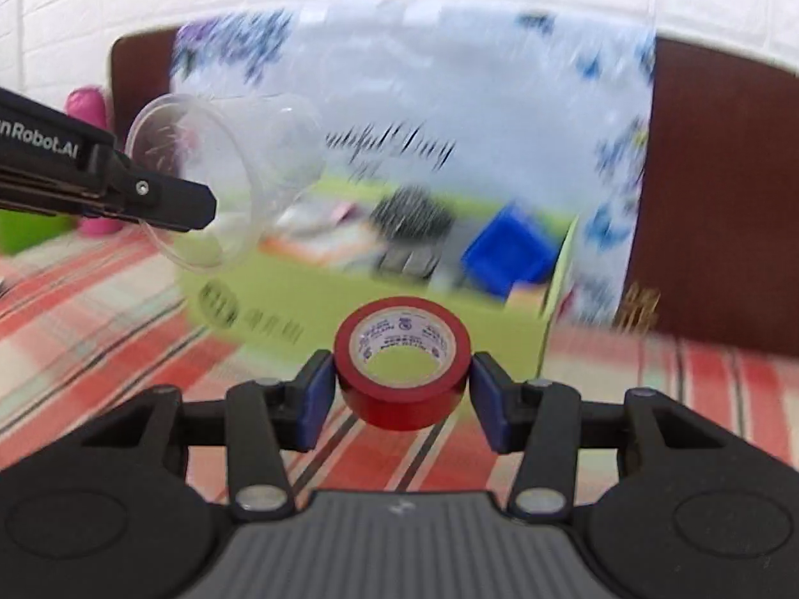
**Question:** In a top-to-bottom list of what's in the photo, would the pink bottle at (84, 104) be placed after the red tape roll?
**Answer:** No.

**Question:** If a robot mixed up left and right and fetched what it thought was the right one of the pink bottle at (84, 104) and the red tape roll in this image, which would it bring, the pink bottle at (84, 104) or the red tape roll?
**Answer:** The pink bottle.

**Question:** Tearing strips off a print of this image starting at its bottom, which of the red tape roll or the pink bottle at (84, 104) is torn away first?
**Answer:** The red tape roll.

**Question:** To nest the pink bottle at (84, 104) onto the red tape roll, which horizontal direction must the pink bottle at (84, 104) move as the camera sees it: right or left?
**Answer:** Right.

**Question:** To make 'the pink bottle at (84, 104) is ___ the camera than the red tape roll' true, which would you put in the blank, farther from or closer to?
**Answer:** Farther from.

